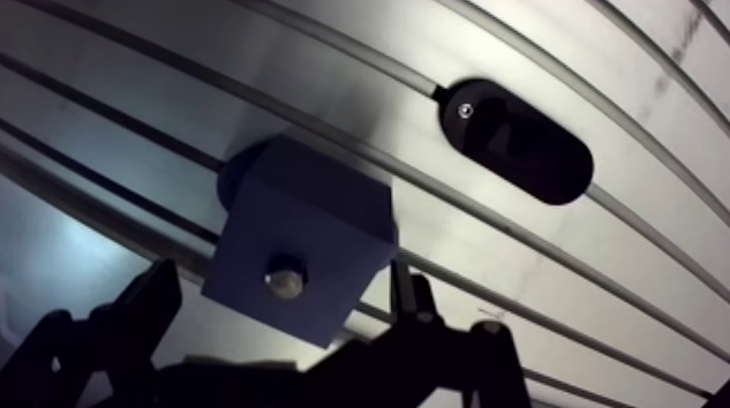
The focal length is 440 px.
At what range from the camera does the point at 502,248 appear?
278 millimetres

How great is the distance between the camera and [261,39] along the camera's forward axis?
23.0 centimetres

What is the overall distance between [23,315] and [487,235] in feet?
1.329

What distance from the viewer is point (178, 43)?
23.0cm

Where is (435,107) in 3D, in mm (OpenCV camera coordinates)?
(40, -54, 244)

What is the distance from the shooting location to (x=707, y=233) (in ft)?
0.877

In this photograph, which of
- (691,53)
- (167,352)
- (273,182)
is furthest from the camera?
(167,352)

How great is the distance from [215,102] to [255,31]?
0.048 m

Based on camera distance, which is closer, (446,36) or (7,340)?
(446,36)

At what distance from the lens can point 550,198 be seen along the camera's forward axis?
0.823ft

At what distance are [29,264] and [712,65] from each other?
0.534m

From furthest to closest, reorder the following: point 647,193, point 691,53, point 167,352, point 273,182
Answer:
point 167,352 → point 647,193 → point 691,53 → point 273,182

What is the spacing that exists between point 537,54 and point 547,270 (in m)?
0.144

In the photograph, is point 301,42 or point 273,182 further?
point 301,42

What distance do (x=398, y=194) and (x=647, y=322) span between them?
24.1 cm

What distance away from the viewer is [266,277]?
19.8cm

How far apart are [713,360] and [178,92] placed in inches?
20.63

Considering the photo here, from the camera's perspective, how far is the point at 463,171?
258 mm

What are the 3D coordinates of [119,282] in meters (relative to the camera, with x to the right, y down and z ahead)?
(-0.181, 0.057, 0.286)

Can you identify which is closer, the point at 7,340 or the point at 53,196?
the point at 53,196

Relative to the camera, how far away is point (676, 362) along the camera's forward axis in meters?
0.323

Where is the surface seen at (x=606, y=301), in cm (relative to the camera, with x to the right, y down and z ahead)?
(18.3, 7.2, 29.4)

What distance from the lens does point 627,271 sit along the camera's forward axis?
11.14 inches
